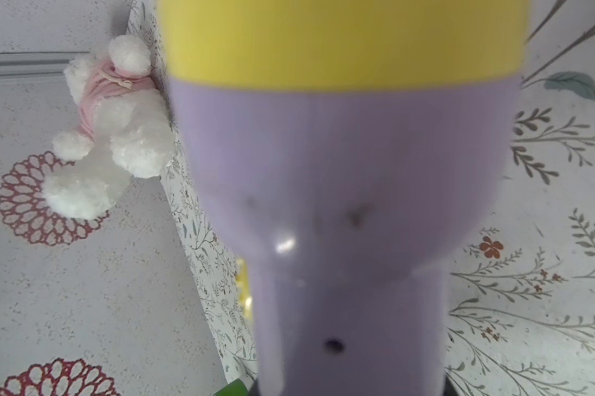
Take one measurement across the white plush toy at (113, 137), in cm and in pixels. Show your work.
Actual size ~ 25.4 cm
Endpoints: (99, 216), (132, 35)
Size in the image = sqrt((132 - 99)**2 + (216 - 35)**2) = 184 px
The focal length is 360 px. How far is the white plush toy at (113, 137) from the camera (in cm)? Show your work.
Distance = focal length * actual size / size in the image = 360 * 25.4 / 184 = 49.7 cm
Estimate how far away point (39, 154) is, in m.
0.68
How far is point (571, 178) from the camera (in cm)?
18.1
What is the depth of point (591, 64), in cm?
16.4
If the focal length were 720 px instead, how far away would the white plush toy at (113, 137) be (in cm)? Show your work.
Distance = focal length * actual size / size in the image = 720 * 25.4 / 184 = 99.4 cm
